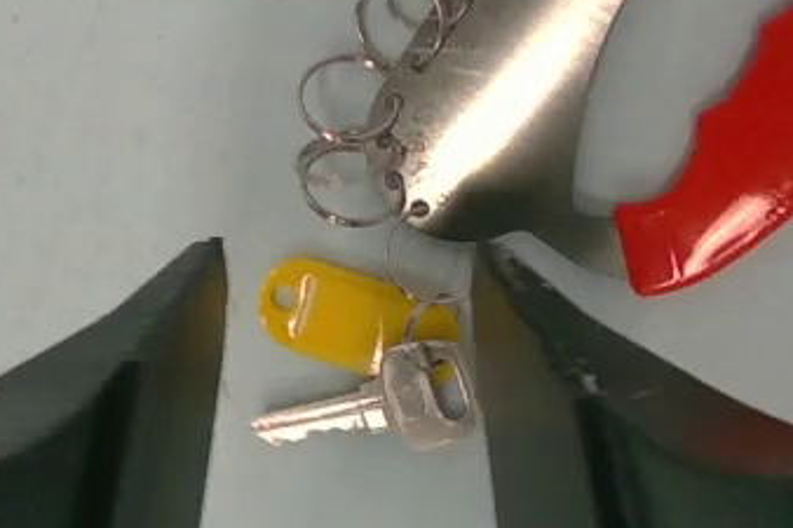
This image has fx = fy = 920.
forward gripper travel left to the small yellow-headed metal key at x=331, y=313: 1.0 in
